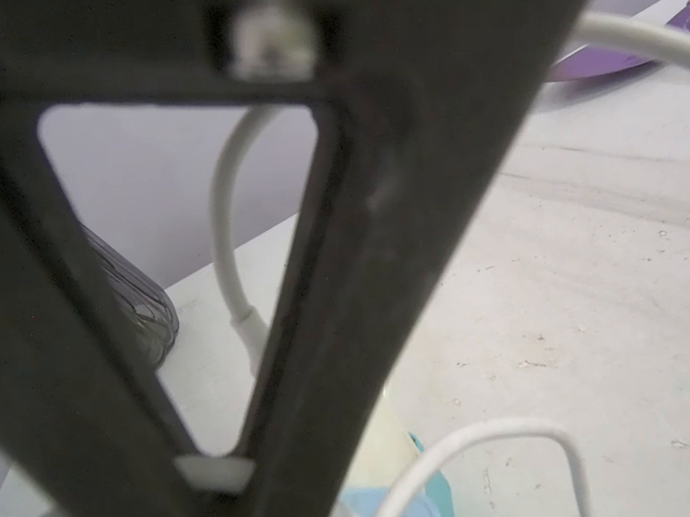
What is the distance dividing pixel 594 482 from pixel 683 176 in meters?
0.169

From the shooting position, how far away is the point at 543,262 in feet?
0.823

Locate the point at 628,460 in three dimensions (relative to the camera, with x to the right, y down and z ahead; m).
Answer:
(0.099, 0.066, 0.156)

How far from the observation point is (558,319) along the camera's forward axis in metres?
0.218

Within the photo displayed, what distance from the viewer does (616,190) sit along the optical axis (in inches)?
10.38

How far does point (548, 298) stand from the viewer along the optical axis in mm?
230

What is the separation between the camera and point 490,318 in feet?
0.787

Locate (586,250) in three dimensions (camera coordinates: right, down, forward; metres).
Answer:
(0.123, -0.003, 0.241)

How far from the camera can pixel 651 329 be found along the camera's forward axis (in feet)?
0.622

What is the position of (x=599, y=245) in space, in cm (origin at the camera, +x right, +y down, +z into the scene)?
(12.9, -0.5, 23.9)

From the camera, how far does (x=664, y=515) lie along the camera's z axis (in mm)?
139

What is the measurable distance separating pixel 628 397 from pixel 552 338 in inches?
1.72

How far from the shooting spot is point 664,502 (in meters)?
0.142

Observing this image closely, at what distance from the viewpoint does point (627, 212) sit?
24.6cm
